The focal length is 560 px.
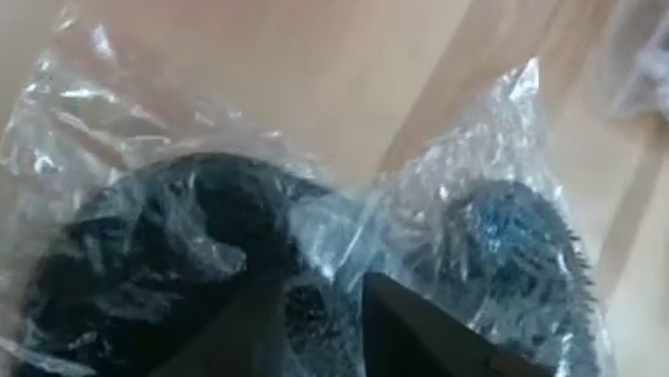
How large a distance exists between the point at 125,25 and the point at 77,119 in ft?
0.07

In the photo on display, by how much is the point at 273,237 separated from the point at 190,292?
0.067 feet

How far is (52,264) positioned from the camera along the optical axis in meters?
0.09

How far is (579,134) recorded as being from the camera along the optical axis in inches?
7.22

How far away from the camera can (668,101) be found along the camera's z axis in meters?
0.20

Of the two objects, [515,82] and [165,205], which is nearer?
[165,205]

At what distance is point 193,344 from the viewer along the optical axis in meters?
0.07

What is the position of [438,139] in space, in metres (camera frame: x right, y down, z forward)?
(0.026, -0.012, 0.147)

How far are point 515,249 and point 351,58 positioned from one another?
69 mm

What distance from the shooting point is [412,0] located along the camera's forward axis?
14.1cm

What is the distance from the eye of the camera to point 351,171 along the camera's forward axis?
0.13 metres

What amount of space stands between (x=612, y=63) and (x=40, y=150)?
0.17 metres

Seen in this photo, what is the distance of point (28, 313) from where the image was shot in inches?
3.54

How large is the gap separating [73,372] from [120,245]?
23 millimetres

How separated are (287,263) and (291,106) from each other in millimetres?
34

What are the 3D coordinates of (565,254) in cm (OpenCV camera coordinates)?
(6.7, 1.9, 17.1)

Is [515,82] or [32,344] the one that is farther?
[515,82]

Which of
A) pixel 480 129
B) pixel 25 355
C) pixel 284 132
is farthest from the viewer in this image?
pixel 480 129

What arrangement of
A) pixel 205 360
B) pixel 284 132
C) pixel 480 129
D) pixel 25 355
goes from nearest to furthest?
pixel 205 360
pixel 25 355
pixel 284 132
pixel 480 129

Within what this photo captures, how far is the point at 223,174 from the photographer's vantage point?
10.9 cm

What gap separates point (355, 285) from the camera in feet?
0.41

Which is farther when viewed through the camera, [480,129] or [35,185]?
[480,129]

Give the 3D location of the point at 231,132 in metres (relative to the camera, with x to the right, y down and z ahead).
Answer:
(-0.021, -0.011, 0.114)
